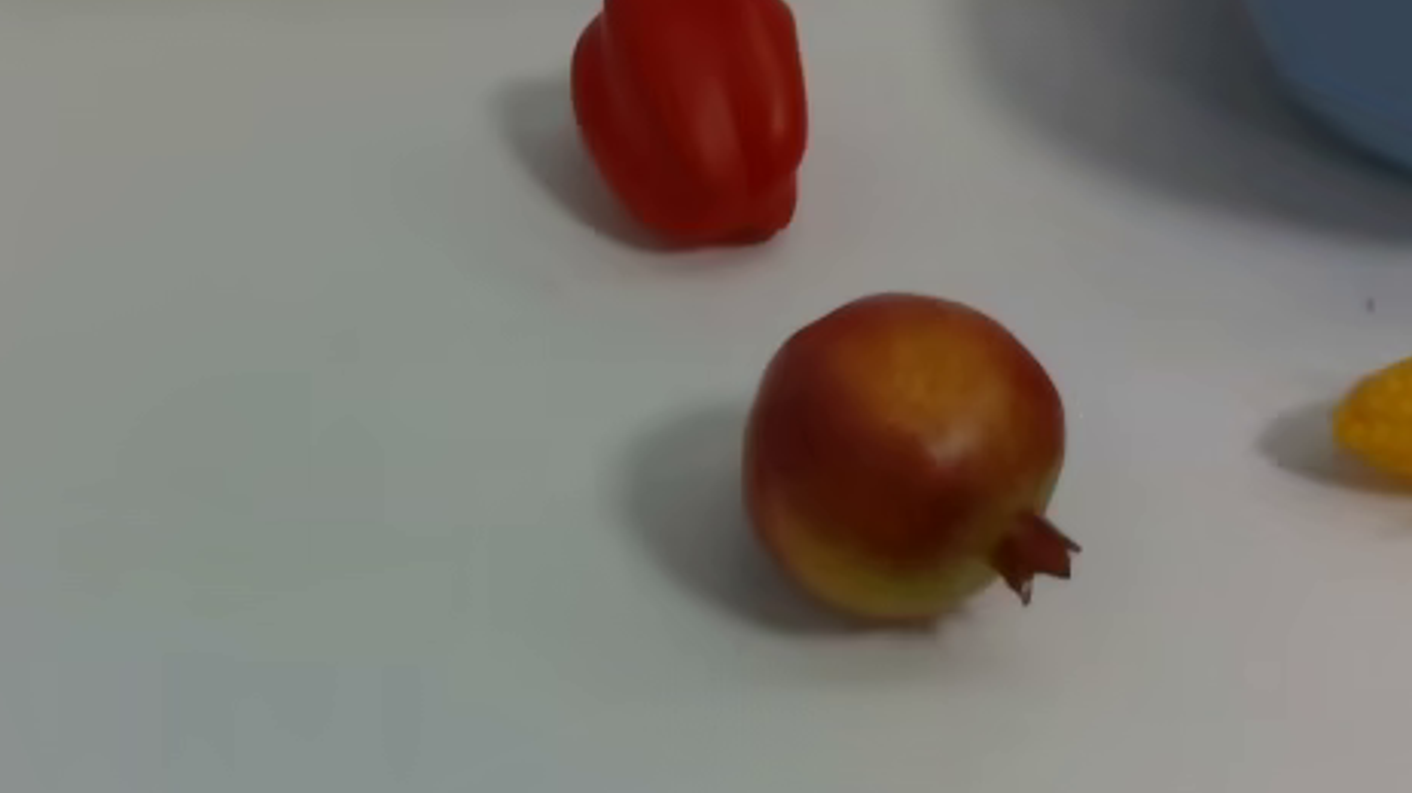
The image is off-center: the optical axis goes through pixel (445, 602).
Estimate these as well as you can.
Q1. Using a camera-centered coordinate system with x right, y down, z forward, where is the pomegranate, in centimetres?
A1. (10.2, -3.8, 40.9)

